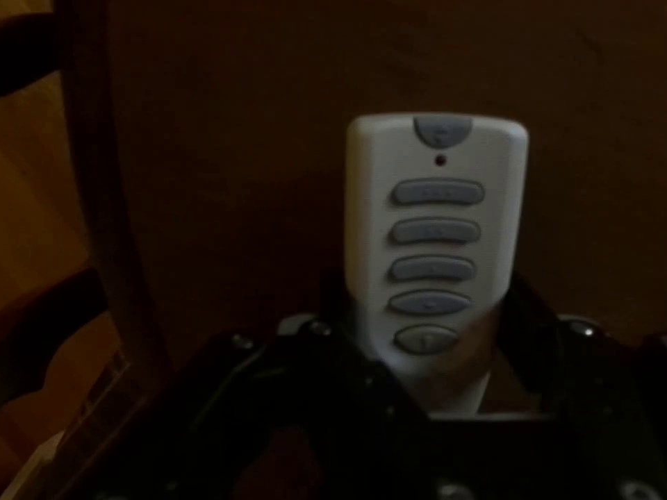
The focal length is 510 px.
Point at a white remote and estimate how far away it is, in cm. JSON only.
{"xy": [438, 209], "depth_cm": 13.9}
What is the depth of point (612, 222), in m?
0.18
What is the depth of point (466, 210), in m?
0.14
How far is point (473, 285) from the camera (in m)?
0.15
